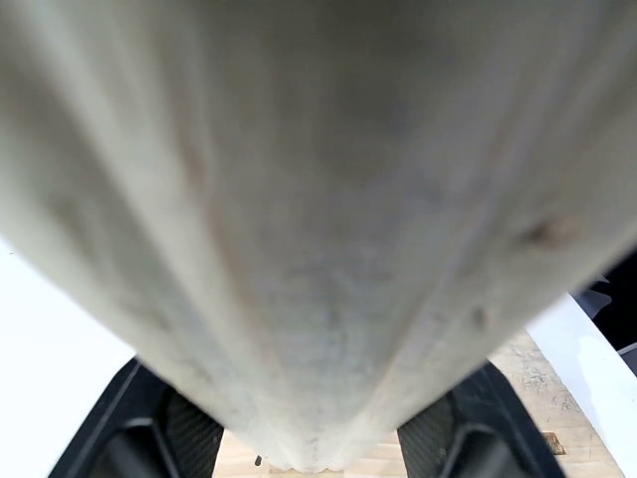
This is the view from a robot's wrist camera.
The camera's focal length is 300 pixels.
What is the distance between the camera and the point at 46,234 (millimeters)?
It's 49 mm away.
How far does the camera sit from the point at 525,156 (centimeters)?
Estimated at 4.2 cm.
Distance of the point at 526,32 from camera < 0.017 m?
no
